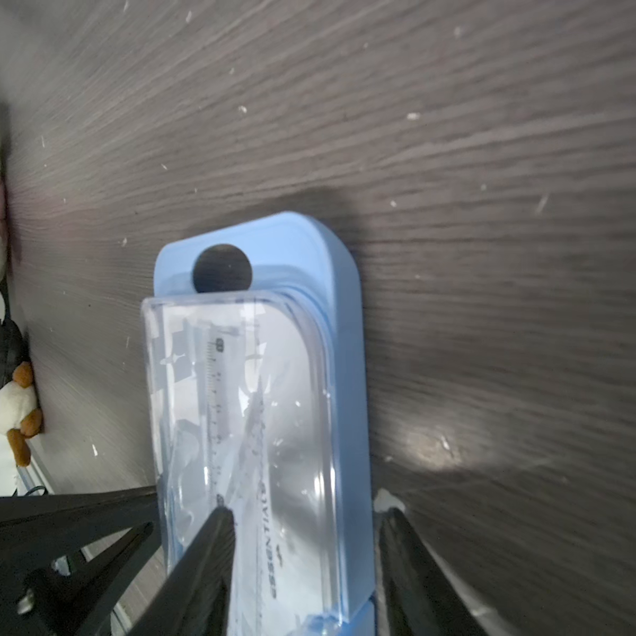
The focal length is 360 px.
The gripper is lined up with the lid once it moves 26 millimetres left and 29 millimetres up.
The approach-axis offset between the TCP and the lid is 32 millimetres.
